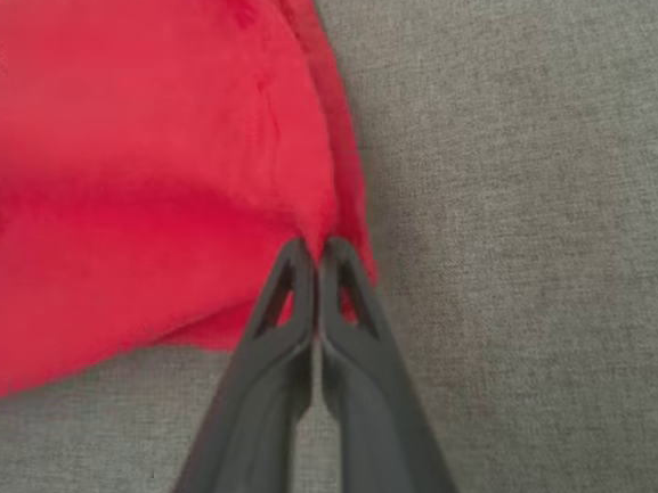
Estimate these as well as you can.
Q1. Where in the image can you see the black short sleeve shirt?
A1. black short sleeve shirt not visible

Q2. Can you tell how far the spot at pixel (x=121, y=468) is from the camera?
A2. ~17.3 cm

Q3. The red garment located at (x=62, y=219) — depth?
A3. ~20.1 cm

